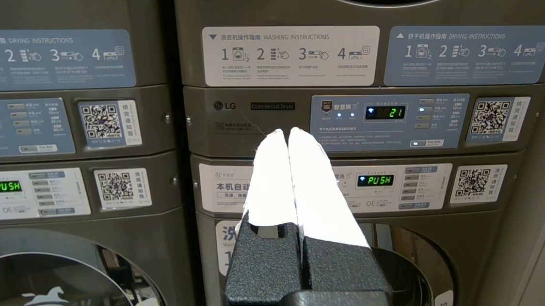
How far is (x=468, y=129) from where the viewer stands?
0.585m

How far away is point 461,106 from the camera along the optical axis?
22.10 inches

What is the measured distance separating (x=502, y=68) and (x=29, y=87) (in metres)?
0.798

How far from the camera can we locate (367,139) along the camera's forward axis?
0.565m

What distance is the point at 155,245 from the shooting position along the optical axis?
665 mm

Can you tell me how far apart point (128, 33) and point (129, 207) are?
0.332 metres

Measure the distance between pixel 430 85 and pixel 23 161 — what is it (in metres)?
0.730

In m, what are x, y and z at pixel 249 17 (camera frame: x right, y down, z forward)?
(-0.035, -0.210, 0.482)

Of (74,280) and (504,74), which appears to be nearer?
(504,74)

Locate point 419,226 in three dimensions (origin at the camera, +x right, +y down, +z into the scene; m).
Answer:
(0.304, 0.153, 0.662)

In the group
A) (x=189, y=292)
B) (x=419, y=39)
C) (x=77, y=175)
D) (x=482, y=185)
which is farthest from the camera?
(x=189, y=292)

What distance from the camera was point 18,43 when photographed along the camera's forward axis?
1.570 ft

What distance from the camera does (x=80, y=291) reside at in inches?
27.44

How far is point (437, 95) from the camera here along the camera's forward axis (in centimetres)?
54.6

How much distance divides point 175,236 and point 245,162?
0.814 ft

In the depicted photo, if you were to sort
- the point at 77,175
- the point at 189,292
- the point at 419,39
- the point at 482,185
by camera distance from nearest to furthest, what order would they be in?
the point at 419,39 → the point at 77,175 → the point at 482,185 → the point at 189,292

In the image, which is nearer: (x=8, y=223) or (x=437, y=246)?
(x=8, y=223)

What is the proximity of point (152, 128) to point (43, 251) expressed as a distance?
14.45 inches

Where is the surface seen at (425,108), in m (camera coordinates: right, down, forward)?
(0.265, -0.078, 0.552)

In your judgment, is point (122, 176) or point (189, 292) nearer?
point (122, 176)

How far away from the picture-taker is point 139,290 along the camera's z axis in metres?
0.704

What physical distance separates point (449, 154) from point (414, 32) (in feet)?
0.799

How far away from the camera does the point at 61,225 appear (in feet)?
1.996
